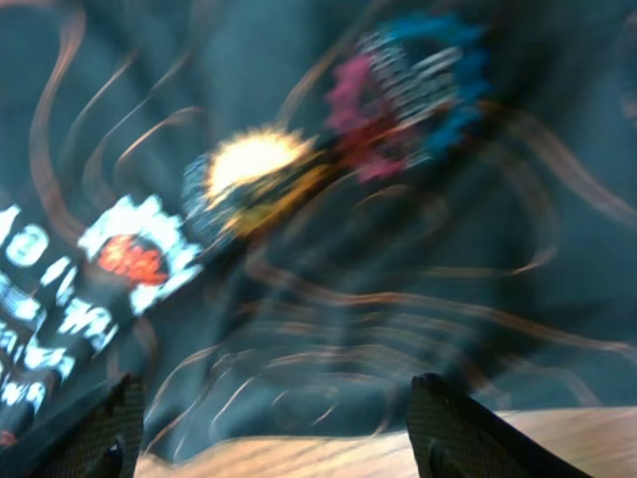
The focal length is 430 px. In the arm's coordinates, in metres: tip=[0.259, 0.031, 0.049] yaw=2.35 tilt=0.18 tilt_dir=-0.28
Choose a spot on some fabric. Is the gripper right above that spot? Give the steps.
Fabric: pixel (276, 205)
Going straight down, the gripper lands at: (302, 258)
Offset right in the image ~ -0.009 m
Offset up in the image ~ 0.019 m
Image right, in the arm's axes = (cos(yaw), sin(yaw)) = (cos(2.35), sin(2.35)) = (-0.703, 0.711)
Image up, in the arm's axes = (-sin(yaw), cos(yaw)) = (-0.711, -0.703)
Move = offset right * image right + offset up * image up = -0.009 * (-0.703, 0.711) + 0.019 * (-0.711, -0.703) = (-0.007, -0.020) m
Target = tip + move = (0.259, 0.031) + (-0.007, -0.020) = (0.252, 0.011) m
Length of the move = sqrt((-0.007)**2 + (-0.020)**2) = 0.021 m
Lined up (within 0.02 m)? 0.021 >= 0.02, so no
